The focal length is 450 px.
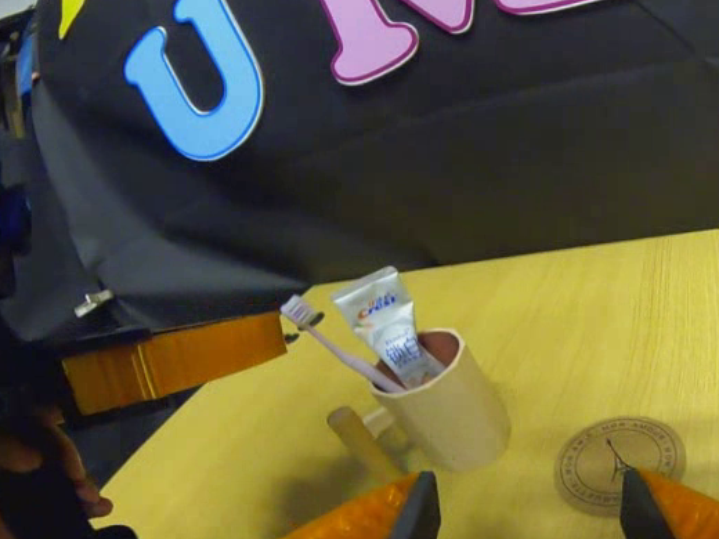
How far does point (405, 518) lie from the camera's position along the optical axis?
0.117m

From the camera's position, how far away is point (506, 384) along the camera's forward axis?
35.2 centimetres

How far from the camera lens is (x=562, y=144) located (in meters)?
0.422

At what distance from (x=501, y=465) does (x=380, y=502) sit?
18.9 cm

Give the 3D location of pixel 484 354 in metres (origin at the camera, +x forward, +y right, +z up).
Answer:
(0.408, 0.118, -0.093)

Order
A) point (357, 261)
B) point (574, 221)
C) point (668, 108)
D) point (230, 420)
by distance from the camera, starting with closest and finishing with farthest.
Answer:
point (668, 108) → point (574, 221) → point (230, 420) → point (357, 261)

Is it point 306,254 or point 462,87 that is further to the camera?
point 306,254

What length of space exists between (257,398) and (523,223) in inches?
16.96

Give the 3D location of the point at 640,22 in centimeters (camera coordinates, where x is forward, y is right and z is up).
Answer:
(29.4, 23.2, 27.2)

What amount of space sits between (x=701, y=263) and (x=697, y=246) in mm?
42

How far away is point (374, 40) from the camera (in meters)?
0.443

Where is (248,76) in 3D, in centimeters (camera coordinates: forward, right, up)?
(56.1, -17.8, 29.5)

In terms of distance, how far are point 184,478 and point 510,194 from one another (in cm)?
59.1

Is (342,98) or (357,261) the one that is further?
(357,261)

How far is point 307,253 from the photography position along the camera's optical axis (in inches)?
30.20

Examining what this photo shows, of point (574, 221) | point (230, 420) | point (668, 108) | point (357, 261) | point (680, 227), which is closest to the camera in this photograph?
point (668, 108)

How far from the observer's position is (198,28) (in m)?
0.546

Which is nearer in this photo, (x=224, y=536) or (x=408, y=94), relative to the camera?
(x=224, y=536)

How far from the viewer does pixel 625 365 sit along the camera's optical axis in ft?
0.960

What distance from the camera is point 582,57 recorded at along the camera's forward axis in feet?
1.141

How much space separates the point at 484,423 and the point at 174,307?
0.924m

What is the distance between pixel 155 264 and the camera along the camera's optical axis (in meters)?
0.979

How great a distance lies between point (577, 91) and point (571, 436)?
0.365 m
